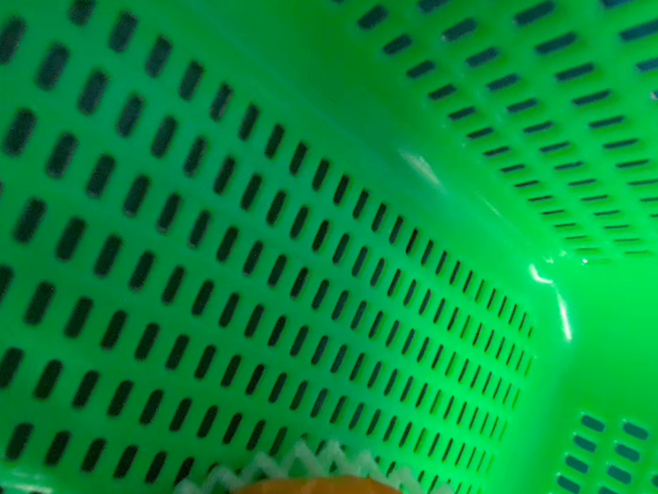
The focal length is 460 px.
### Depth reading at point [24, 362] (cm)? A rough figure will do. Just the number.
8

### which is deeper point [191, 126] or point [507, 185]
point [507, 185]

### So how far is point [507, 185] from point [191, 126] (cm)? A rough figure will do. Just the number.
8

